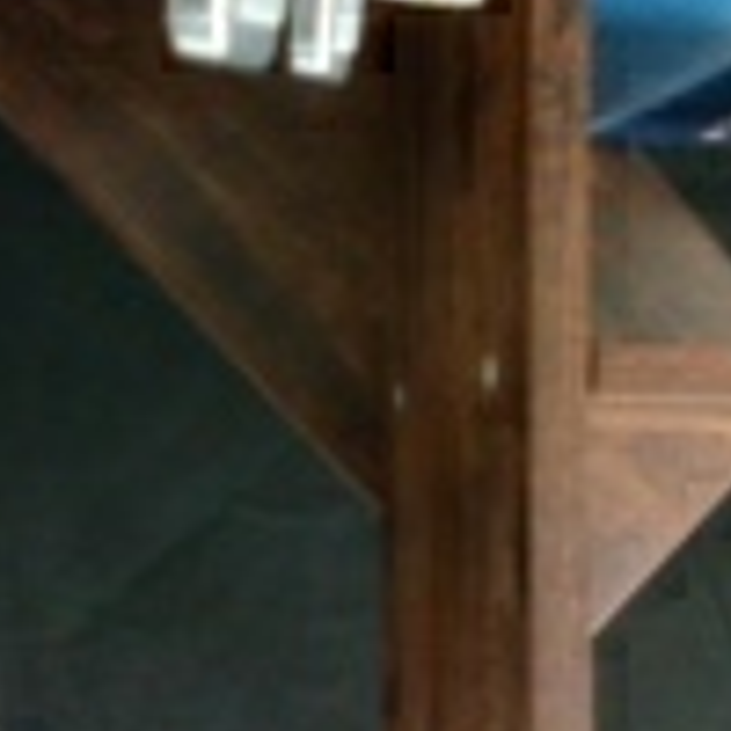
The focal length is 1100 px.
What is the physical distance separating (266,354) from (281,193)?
0.176 ft

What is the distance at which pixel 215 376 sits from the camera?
631 mm

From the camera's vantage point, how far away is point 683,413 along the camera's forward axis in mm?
292

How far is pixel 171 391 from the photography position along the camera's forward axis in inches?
24.97

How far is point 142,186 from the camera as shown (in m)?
0.365

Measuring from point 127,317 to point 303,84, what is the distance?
0.288 metres

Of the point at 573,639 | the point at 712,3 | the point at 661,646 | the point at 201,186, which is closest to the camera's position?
the point at 573,639

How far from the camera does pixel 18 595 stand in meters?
0.661

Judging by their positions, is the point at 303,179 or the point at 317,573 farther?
the point at 317,573

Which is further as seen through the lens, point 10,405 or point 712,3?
point 10,405

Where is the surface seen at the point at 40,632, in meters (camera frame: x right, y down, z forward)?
(-0.191, 0.157, 0.664)

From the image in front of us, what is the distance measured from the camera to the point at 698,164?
0.565 m

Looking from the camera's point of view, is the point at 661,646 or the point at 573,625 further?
the point at 661,646

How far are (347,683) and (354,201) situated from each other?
372mm

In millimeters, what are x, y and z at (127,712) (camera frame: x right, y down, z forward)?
(-141, 206, 667)

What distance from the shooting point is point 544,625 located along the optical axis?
0.211 m

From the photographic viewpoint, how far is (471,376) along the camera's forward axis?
0.258 m

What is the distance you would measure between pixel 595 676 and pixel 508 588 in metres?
0.430

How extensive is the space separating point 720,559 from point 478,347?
0.407 metres

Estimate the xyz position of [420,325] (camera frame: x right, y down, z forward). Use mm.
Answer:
(16, -12, 316)

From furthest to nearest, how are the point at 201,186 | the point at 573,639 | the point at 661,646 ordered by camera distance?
the point at 661,646, the point at 201,186, the point at 573,639

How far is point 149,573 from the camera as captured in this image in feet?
2.145

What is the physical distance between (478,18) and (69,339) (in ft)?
1.403
